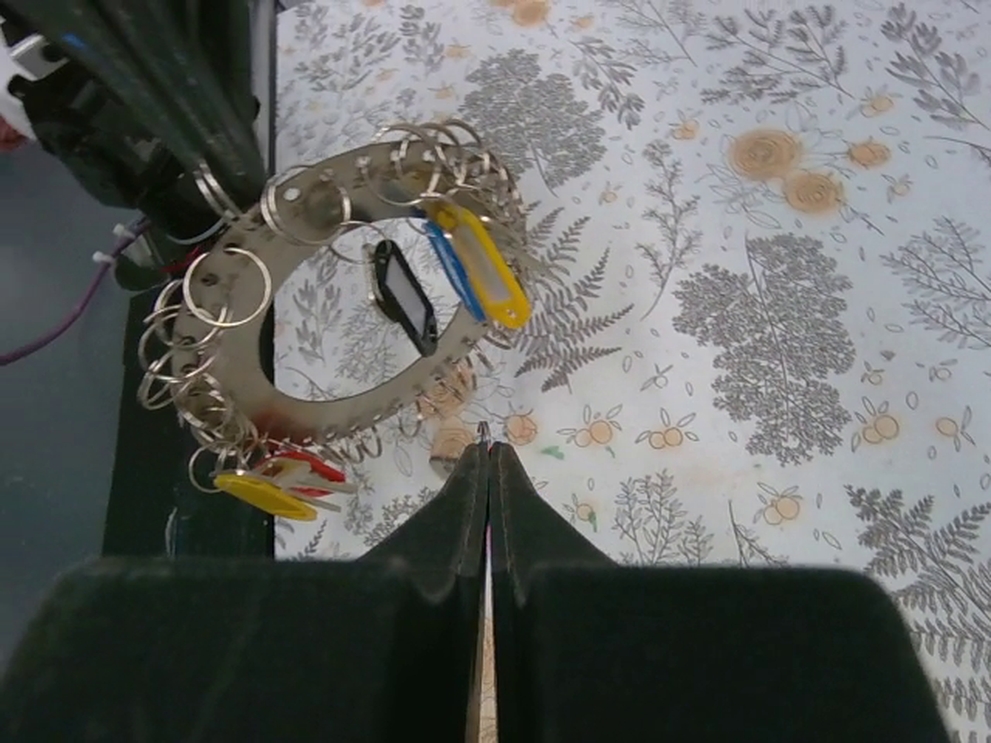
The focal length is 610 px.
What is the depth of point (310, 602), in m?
0.03
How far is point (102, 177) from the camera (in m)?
0.38
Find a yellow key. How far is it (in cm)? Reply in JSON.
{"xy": [500, 294], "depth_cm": 20.6}
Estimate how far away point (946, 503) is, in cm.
26.0
